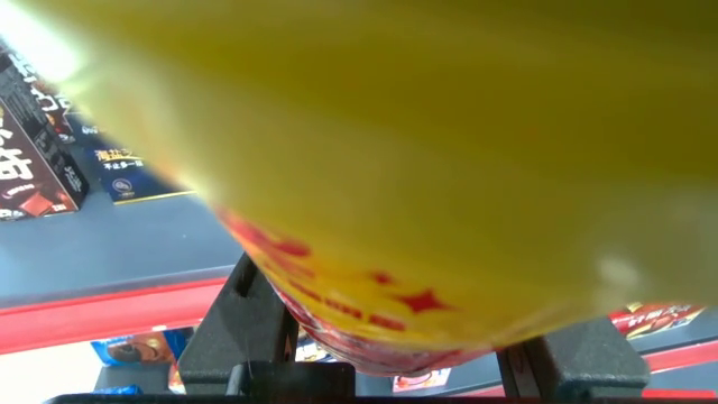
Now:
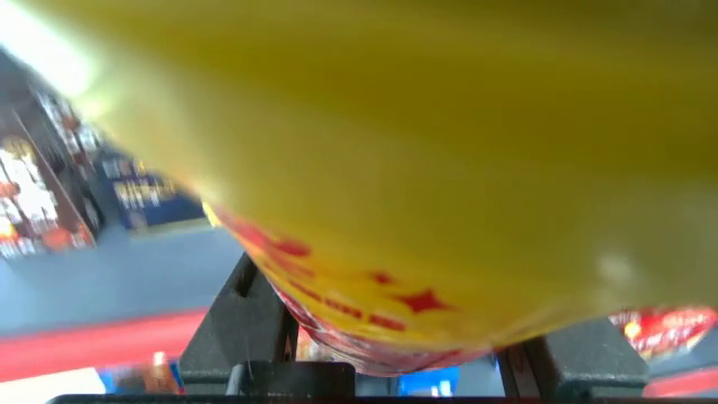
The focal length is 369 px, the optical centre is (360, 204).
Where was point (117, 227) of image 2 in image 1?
[101, 193]
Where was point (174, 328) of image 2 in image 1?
[162, 300]
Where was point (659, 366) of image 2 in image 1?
[656, 341]
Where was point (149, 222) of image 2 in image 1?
[136, 190]
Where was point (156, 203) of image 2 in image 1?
[142, 172]
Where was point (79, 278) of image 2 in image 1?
[61, 248]
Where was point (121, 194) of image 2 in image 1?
[104, 162]
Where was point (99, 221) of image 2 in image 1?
[82, 188]
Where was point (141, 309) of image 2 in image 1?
[128, 280]
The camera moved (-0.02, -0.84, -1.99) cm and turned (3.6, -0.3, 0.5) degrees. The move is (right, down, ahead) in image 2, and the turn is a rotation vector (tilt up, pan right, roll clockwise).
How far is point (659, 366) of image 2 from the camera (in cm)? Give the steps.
In image 1: (656, 341)
Lens distortion: small
Without the rotation = (656, 341) rotated by (-3.6, 0.3, -0.5) degrees = (668, 366)
Shift in x = 668 - 659 = 9 px, too small to triangulate
Depth ≈ 69.5 cm
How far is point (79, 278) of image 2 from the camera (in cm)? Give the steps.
In image 1: (61, 248)
Lens distortion: small
Without the rotation = (61, 248) rotated by (-3.6, 0.3, -0.5) degrees = (62, 274)
Shift in x = 62 - 79 = -17 px
Pixels from centre = 62 - 360 = -298 px
Depth = (focal length · move right - pixels from centre · move ahead) / shift = (369 · (-0.02) - (-298) · (-1.99)) / (-17) = (-7.38 - 593.02) / (-17) = -600.4 / (-17) = 35.3 cm
